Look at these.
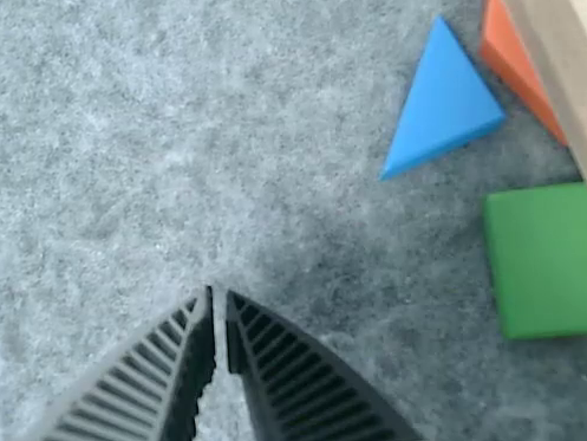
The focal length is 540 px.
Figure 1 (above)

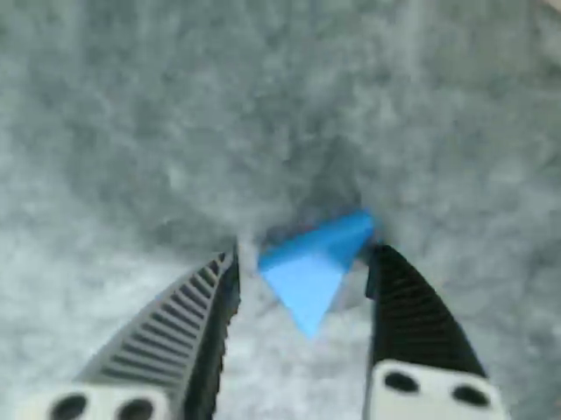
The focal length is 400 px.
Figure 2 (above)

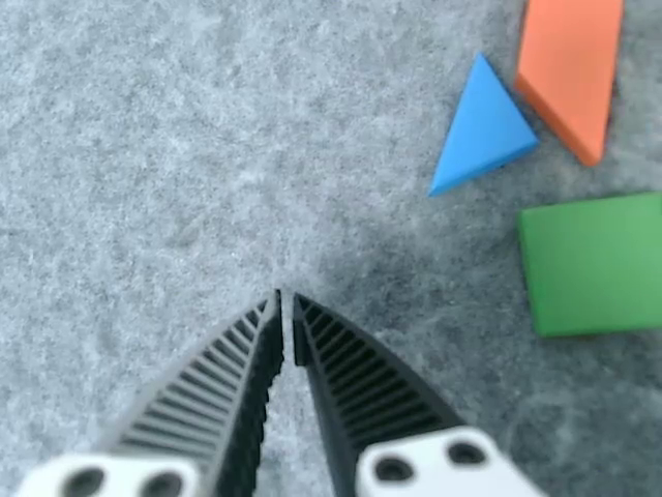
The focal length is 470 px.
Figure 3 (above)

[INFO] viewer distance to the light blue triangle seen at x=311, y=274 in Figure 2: 12 cm
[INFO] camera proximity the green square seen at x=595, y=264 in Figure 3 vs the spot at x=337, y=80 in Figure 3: the green square seen at x=595, y=264 in Figure 3
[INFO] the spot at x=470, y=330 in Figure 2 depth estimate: 15 cm
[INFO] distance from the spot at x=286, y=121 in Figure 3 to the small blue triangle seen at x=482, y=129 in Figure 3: 6 cm
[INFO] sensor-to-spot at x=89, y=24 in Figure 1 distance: 16 cm
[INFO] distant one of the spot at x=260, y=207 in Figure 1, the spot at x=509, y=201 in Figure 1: the spot at x=260, y=207 in Figure 1
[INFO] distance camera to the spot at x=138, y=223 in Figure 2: 12 cm
